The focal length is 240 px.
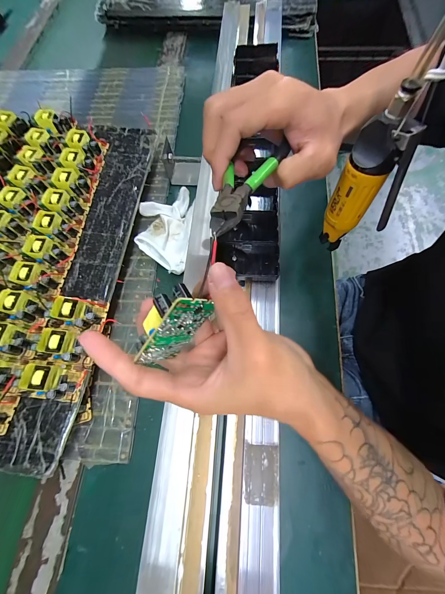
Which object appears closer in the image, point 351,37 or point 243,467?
point 243,467

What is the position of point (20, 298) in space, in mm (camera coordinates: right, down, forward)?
(-230, 2, 276)

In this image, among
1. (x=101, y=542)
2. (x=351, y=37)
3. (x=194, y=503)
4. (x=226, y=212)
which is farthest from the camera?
(x=351, y=37)

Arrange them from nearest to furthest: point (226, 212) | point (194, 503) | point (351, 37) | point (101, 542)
point (226, 212) → point (194, 503) → point (101, 542) → point (351, 37)

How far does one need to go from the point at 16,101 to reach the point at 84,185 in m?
0.345

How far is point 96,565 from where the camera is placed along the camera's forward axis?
24.4 cm

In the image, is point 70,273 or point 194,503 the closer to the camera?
point 194,503

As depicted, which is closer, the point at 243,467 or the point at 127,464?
the point at 243,467

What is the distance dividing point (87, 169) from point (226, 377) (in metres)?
0.360

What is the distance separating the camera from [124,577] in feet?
0.799

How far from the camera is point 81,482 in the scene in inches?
10.37

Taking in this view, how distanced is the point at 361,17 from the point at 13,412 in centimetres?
173.5

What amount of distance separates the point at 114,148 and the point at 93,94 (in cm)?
20.9

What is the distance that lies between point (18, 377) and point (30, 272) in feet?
0.388

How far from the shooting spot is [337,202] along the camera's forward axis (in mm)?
222

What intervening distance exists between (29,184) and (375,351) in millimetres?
571

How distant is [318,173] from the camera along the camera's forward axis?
0.619 feet

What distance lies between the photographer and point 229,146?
178mm

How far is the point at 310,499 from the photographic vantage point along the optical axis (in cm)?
27.1

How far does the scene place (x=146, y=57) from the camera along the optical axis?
523 millimetres

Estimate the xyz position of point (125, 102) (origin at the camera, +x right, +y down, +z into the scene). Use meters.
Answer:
(-0.187, -0.373, 0.467)

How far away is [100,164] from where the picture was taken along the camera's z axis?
36.2cm

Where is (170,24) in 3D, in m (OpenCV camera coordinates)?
(-0.116, -0.604, 0.539)
